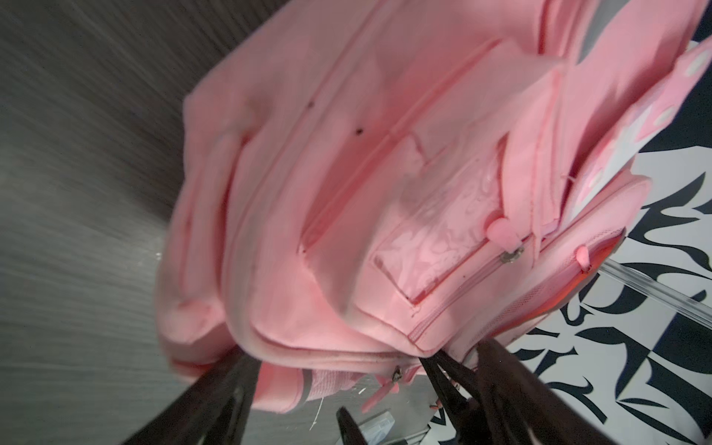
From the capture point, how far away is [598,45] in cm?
9.4

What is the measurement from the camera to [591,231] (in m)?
0.17

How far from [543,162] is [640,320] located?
99.8cm

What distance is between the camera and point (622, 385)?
0.67 metres

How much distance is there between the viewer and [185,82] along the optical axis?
0.09m

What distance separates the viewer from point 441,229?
10.0 centimetres

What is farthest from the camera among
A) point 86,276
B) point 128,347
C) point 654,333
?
point 654,333

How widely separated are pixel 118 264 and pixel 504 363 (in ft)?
0.49

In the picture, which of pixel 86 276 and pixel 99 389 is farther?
pixel 99 389

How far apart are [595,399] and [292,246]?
1.00 m

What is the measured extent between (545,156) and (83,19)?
159 mm

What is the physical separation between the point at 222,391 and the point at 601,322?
3.440 feet

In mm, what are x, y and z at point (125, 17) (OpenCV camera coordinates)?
(-71, -56, 75)

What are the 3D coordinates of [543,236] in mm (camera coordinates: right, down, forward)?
(108, 11, 147)

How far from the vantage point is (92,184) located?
0.09 m

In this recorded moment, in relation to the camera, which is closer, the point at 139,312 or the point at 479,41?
the point at 479,41

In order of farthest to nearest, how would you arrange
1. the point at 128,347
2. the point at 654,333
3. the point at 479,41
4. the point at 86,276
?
the point at 654,333 → the point at 128,347 → the point at 86,276 → the point at 479,41

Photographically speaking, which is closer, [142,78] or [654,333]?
[142,78]

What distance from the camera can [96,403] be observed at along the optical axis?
11.9 centimetres

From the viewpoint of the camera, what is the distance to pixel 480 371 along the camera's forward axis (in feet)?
0.31

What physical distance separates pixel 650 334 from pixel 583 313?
0.14 m

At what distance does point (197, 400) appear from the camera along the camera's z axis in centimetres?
6.5

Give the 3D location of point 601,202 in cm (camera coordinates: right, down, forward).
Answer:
(16.0, -0.8, 16.5)
